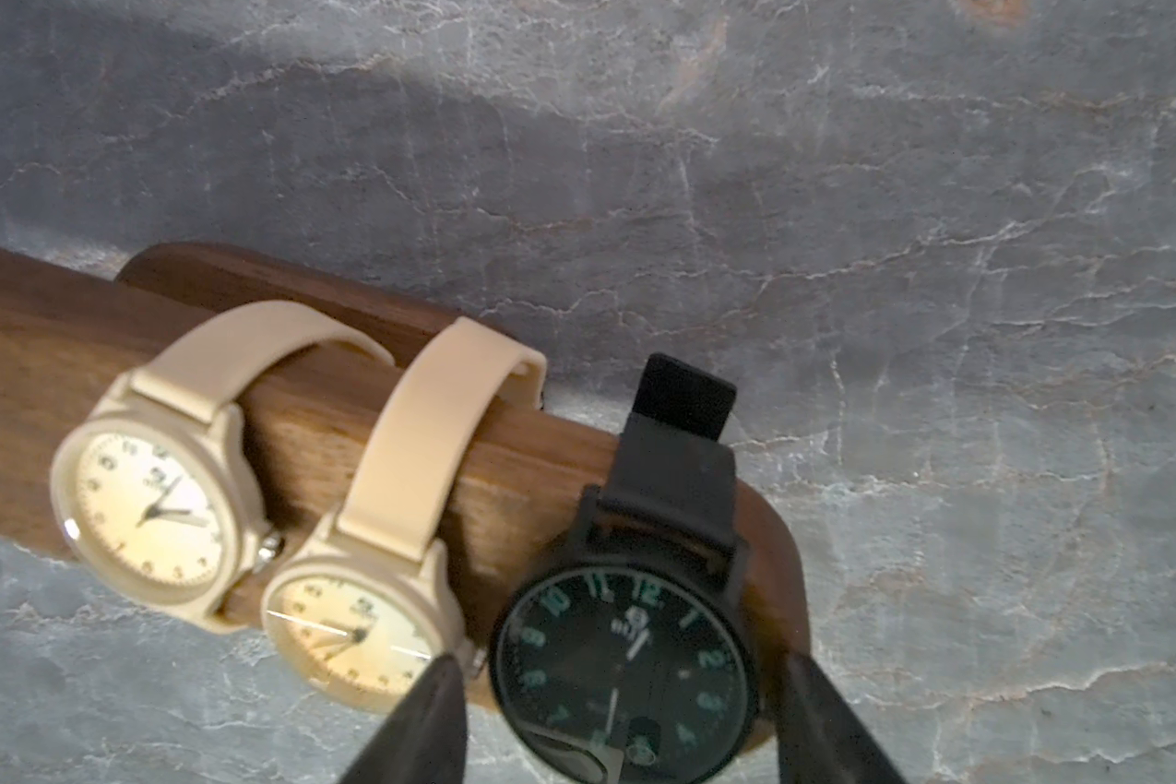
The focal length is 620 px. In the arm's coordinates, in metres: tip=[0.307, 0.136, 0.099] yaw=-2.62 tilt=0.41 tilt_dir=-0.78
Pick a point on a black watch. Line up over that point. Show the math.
Black watch: pixel (628, 668)
Going straight down, the gripper lands at: (618, 697)
Gap right in the picture ≈ 0.002 m
Gap up in the picture ≈ 0.007 m
Picture right, in the arm's axes = (cos(yaw), sin(yaw)) = (cos(-2.62), sin(-2.62)) = (-0.867, -0.498)
Picture up, in the arm's axes = (-sin(yaw), cos(yaw)) = (0.498, -0.867)
Move = gap right * picture right + gap up * picture up = 0.002 * (-0.867, -0.498) + 0.007 * (0.498, -0.867) = (0.002, -0.007) m
New position = tip + move = (0.307, 0.136) + (0.002, -0.007) = (0.309, 0.129) m
Length of the move = sqrt(0.002^2 + (-0.007)^2) = 0.007 m
Lined up before the move (within 0.02 m)? 0.007 < 0.02, so yes
